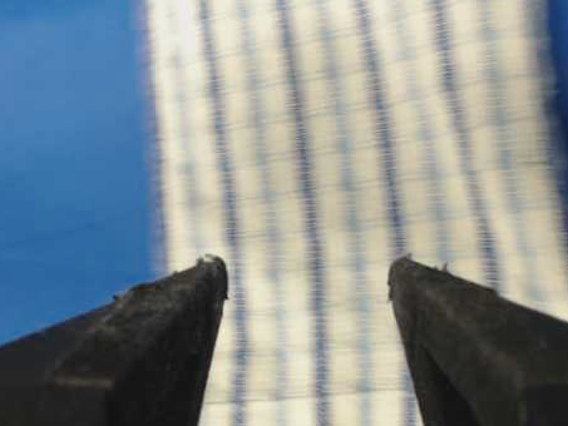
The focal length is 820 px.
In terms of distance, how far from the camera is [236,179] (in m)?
0.272

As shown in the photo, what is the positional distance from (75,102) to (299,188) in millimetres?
92

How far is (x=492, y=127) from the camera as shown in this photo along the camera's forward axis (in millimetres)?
249

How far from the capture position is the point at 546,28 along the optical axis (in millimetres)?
250

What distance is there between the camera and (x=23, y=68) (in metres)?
0.307

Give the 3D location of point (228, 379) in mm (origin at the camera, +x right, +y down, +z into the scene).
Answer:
(-18, 54, 263)

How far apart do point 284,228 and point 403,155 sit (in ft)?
0.146

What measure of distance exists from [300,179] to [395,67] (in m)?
0.047

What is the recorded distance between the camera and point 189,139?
279 millimetres

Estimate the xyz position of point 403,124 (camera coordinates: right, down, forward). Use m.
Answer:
(0.037, -0.028, 0.257)

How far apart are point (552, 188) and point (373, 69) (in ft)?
0.221

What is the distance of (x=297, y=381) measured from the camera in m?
0.255

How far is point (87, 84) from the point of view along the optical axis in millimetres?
297

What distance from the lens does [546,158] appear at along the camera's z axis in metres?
0.243

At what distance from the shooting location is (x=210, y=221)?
27.2 centimetres

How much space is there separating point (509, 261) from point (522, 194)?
2.0 centimetres

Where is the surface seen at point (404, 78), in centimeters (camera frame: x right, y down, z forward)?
(3.8, -4.3, 25.9)

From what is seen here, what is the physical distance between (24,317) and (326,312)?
11.2 cm
